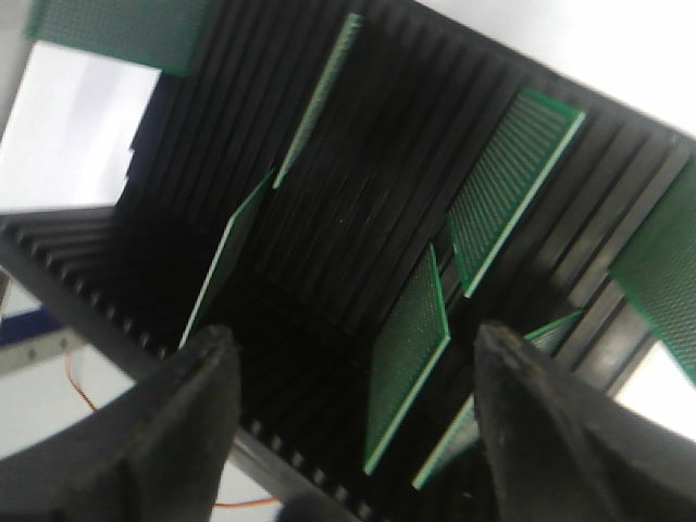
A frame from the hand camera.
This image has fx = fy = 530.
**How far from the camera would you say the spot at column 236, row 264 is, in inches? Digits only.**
10.7

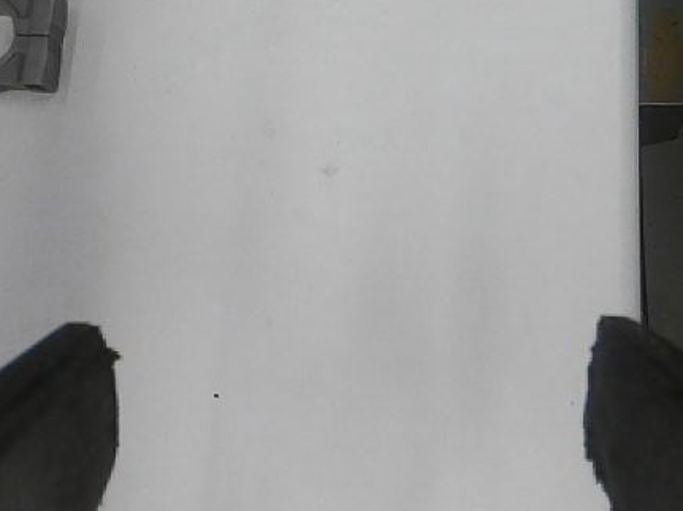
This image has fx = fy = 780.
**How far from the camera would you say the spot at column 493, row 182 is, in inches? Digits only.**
11.0

